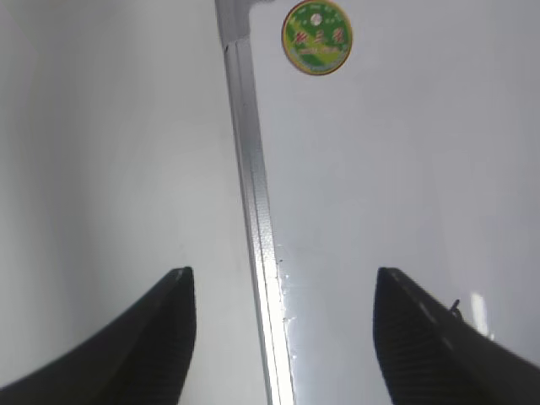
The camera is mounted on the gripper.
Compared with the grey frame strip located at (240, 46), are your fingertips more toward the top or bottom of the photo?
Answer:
Bottom
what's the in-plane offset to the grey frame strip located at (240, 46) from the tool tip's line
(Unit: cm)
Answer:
Left: 2.5 centimeters / up: 6.4 centimeters
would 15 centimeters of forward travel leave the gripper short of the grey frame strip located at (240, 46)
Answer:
Yes
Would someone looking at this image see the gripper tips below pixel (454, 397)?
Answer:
No
